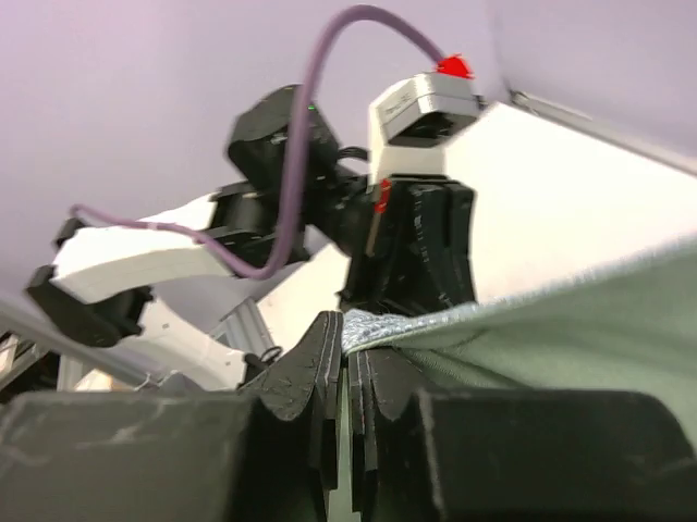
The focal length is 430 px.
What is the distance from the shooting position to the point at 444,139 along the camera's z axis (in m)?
0.242

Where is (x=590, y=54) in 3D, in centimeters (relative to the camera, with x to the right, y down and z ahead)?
(40.7, -34.1, 70.3)

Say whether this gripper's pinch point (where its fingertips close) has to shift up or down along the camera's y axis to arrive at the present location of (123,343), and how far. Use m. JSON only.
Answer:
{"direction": "down", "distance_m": 0.079}

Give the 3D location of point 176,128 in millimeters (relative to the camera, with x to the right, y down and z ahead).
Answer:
(-277, -220, 713)

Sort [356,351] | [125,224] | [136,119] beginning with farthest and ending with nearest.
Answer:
[136,119]
[125,224]
[356,351]

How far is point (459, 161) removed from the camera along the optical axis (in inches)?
33.91

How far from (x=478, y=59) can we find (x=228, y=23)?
0.519m

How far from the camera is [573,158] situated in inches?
28.91

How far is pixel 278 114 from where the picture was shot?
27.2 centimetres

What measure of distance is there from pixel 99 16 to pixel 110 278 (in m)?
0.400

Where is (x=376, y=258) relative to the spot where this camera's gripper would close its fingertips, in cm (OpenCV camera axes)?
(2.2, -2.0, 10.7)

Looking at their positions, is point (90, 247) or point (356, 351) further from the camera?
point (90, 247)

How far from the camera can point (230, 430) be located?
32mm

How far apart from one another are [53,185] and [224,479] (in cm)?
79.7

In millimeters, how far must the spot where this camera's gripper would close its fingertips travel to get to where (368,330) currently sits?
34

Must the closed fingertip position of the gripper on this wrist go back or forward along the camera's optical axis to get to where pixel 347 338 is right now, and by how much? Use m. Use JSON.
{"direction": "back", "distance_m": 0.035}

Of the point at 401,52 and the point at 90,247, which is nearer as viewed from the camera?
the point at 90,247

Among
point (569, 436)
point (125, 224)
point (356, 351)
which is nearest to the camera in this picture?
point (569, 436)

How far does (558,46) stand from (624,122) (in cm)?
17.7

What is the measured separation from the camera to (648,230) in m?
0.604

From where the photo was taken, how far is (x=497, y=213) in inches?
29.35

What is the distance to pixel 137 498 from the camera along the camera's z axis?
28mm

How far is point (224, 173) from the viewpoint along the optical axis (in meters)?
0.789

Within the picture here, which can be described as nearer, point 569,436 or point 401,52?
point 569,436

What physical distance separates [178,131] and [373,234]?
586 mm

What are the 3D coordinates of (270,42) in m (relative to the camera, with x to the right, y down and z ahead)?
(-0.120, -0.357, 0.701)

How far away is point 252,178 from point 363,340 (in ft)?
0.718
